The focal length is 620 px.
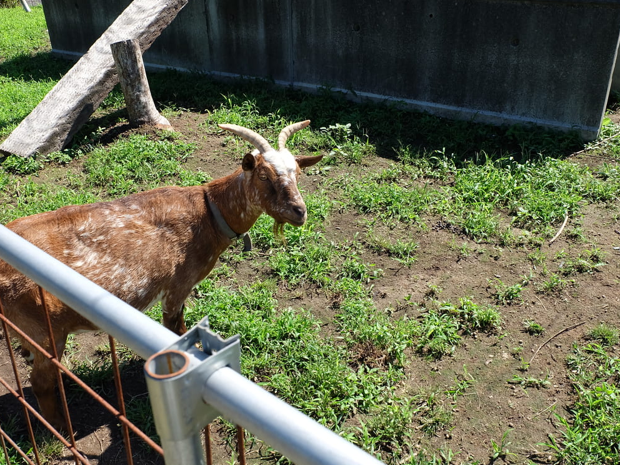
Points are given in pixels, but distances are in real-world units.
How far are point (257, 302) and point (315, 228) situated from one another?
4.03 ft

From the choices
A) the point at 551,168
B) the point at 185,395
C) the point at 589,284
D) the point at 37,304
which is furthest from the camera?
the point at 551,168

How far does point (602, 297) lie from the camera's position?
4554 mm

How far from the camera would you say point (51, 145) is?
6.99m

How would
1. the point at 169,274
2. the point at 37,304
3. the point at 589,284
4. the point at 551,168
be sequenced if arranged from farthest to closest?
the point at 551,168 → the point at 589,284 → the point at 169,274 → the point at 37,304

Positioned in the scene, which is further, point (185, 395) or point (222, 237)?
point (222, 237)

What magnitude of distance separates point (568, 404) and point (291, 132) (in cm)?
246

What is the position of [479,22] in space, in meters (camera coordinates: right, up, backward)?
(1.91, 2.37, -7.15)

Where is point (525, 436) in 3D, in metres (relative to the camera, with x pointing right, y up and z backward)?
(1.19, -1.13, -3.47)

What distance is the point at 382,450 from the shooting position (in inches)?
133

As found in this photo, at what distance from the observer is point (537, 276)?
4824 mm

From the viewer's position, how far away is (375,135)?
7.35 meters

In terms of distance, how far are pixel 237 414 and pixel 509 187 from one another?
545 cm

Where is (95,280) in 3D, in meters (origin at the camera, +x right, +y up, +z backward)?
(-1.21, -0.27, -3.47)

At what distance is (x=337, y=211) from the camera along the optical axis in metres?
5.90

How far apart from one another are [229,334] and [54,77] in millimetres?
7845

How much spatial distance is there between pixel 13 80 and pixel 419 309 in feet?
28.0

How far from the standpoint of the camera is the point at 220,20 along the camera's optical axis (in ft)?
30.5

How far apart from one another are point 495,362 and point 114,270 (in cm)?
245

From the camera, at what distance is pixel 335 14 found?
8.17 m

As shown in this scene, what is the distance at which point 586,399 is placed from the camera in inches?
143

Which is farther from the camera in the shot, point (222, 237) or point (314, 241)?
point (314, 241)

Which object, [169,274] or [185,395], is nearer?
[185,395]
